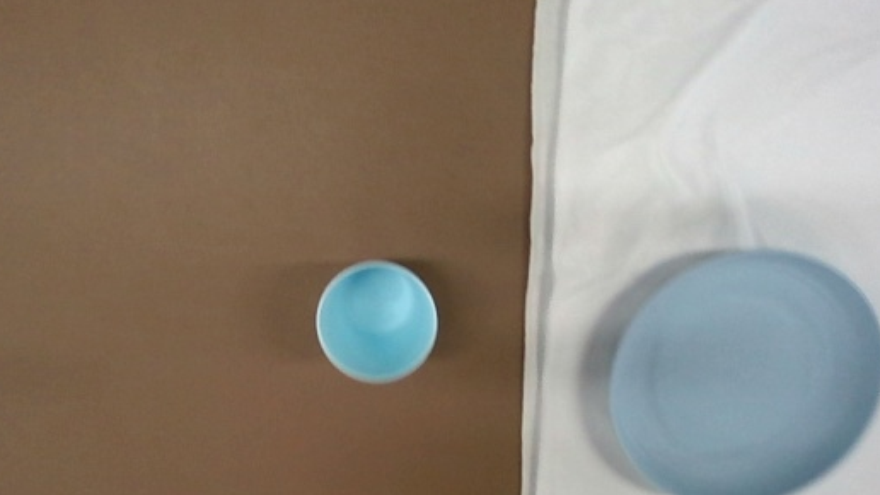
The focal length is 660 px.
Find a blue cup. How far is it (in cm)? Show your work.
Position in the image: (376, 313)
Edges: (316, 322), (437, 322)
Span in pixels = 437 - 316 = 121 px
Real span ≈ 8.0 cm
Distance from the camera = focal length × real span / span in pixels = 660 × 8.0 / 121 = 43.6 cm
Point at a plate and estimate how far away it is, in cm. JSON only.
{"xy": [751, 364], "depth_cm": 49.0}
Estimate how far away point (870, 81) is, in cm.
44.6
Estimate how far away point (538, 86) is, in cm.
45.4
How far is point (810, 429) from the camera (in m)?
0.494
